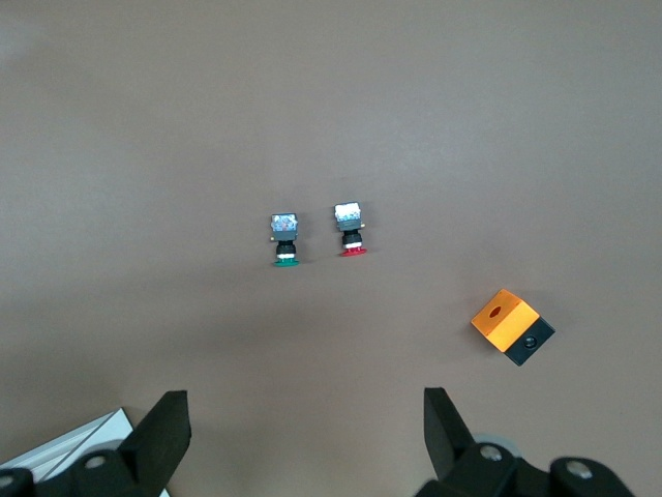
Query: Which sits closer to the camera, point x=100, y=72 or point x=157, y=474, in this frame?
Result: point x=157, y=474
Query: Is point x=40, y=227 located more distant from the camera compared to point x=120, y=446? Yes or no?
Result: yes
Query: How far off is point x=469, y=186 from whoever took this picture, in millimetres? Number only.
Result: 600
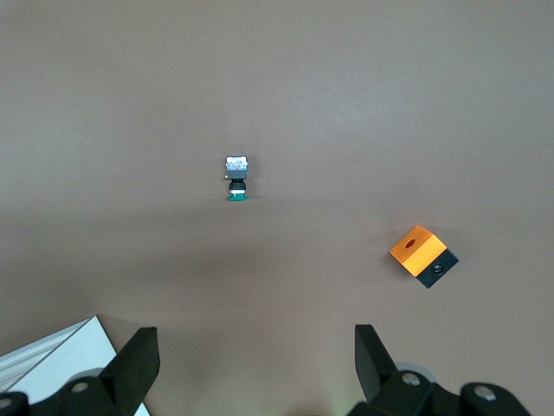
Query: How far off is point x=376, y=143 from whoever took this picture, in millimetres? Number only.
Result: 599
